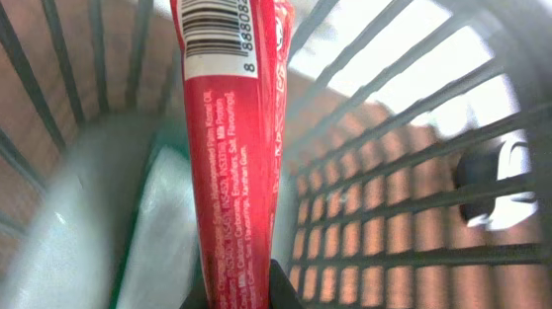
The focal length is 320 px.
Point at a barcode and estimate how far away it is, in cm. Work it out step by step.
Pixel: (214, 6)
Opposite edges: (182, 34), (253, 29)
Apparent span = sqrt((253 - 182)**2 + (34 - 29)**2) = 71 px
Physical span ~ 1.4 cm
Depth = focal length * physical span / apparent span = 320 * 1.4 / 71 = 6.3 cm
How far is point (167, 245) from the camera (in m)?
0.287
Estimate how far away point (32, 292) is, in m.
0.237
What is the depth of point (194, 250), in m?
0.296
